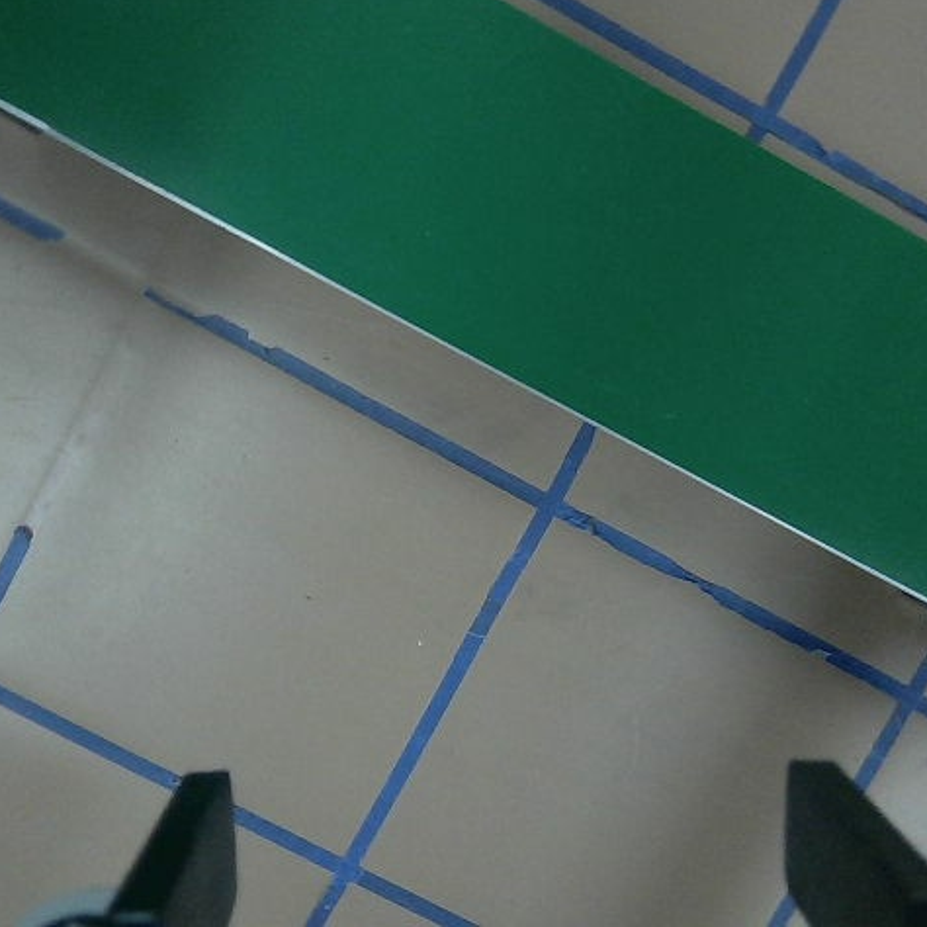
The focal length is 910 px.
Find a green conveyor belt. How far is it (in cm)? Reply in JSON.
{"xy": [429, 149], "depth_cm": 41.4}
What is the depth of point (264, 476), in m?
0.498
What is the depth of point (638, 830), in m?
0.520
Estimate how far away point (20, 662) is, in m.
0.505
